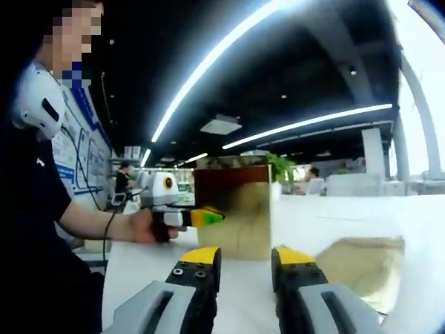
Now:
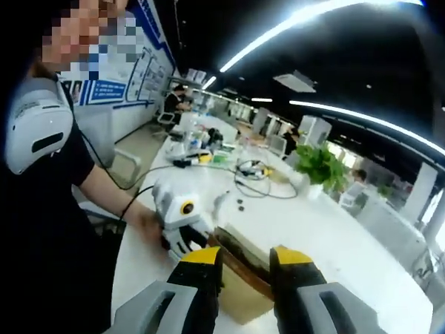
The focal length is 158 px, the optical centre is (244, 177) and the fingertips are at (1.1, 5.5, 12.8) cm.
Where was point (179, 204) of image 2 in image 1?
[161, 178]
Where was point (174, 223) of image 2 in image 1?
[161, 198]
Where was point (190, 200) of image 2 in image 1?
[168, 176]
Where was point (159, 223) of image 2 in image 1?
[147, 206]
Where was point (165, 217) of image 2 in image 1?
[153, 191]
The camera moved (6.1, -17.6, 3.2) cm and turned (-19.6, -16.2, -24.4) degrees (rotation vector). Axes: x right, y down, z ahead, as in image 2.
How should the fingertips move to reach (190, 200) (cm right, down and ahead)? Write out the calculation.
In image 1: (168, 176)
Lens distortion: small
Without the rotation = (168, 176) rotated by (19.6, 16.2, 24.4) degrees = (231, 100)
Parallax in y = 100 - 200 = -100 px
Pixels from centre = 100 - 177 = -77 px
Depth = (focal length × move down - pixels from centre × move ahead) / parallax = (158 × (-17.6) - (-77) × 3.2) / (-100) = (-2780.8 - (-246.4)) / (-100) = -2534.4 / (-100) = 25.3 cm
Right of the camera ≈ -9.1 cm
Down from the camera ≈ 4.0 cm
From the fingertips = (right, down, depth) - fingertips = (-9.1, 4.0, 25.3) - (1.1, 5.5, 12.8) = (-10.2, -1.5, 12.5) cm
Would the fingertips close on that exact spot? no
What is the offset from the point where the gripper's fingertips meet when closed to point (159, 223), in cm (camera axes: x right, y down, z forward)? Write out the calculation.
In image 1: (147, 206)
Lens distortion: significant, but it mostly cancels in the depth
Without the rotation = (147, 206) rotated by (19.6, 16.2, 24.4) degrees = (206, 122)
Parallax in y = 122 - 223 = -101 px
Pixels from centre = 122 - 177 = -55 px
Depth = (focal length × move down - pixels from centre × move ahead) / parallax = (158 × (-17.6) - (-55) × 3.2) / (-101) = (-2780.8 - (-176)) / (-101) = -2604.8 / (-101) = 25.8 cm
Right of the camera ≈ -16.1 cm
Down from the camera ≈ 8.6 cm
From the fingertips = (right, down, depth) - fingertips = (-16.1, 8.6, 25.8) - (1.1, 5.5, 12.8) = (-17.2, 3.1, 13.0) cm
Would the fingertips close on that exact spot? no
